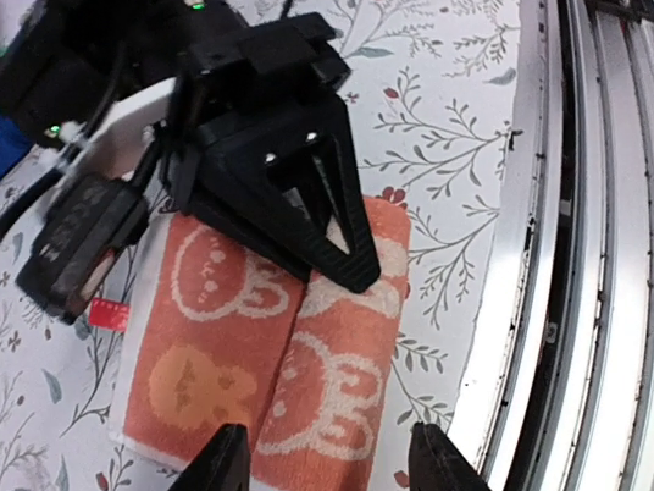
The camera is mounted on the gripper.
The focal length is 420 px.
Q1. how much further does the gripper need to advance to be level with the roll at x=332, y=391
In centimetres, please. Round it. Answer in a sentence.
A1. Along the gripper's pointing direction, the roll at x=332, y=391 lies ahead of the fingertips by 4 cm.

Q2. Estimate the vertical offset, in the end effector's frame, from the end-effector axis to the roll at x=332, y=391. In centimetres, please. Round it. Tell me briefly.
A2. It's 2 cm down.

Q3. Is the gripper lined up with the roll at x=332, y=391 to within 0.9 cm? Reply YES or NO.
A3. NO.

